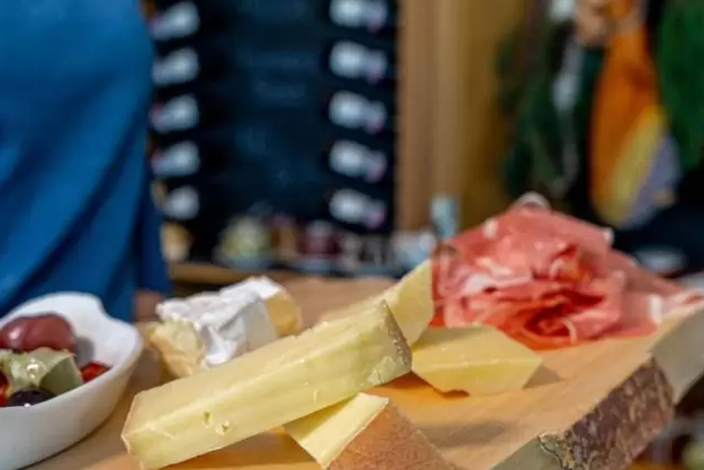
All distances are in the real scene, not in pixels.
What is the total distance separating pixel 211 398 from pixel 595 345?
0.82 feet

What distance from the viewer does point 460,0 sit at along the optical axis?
1357 millimetres

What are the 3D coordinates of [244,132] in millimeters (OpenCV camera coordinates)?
(-187, -178, 1690)

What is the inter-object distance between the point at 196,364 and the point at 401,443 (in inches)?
5.2

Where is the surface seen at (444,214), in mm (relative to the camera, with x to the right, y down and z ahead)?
(130, -29, 1389)

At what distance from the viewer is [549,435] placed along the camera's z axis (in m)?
0.41

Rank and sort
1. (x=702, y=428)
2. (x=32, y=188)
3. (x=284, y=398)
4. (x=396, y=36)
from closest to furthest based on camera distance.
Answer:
(x=284, y=398)
(x=32, y=188)
(x=702, y=428)
(x=396, y=36)

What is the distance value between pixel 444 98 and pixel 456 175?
0.11 metres

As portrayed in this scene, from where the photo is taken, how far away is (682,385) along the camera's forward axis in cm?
57

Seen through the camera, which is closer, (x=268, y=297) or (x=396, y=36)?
(x=268, y=297)

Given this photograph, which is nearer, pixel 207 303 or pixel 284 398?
pixel 284 398

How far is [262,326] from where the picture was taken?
1.54 ft

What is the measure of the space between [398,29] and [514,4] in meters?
0.18

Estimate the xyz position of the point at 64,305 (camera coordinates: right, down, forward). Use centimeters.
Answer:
(-15, 4, 50)

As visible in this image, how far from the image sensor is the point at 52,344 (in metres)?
0.45

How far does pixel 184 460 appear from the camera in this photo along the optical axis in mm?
379

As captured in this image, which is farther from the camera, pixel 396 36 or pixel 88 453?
pixel 396 36

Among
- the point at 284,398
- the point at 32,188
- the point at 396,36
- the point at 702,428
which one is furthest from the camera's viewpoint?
the point at 396,36

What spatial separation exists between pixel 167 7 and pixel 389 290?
131 cm

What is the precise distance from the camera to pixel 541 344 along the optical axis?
54cm

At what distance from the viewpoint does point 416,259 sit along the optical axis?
1312mm

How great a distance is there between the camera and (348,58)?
1.53 metres

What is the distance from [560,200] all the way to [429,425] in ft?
3.57
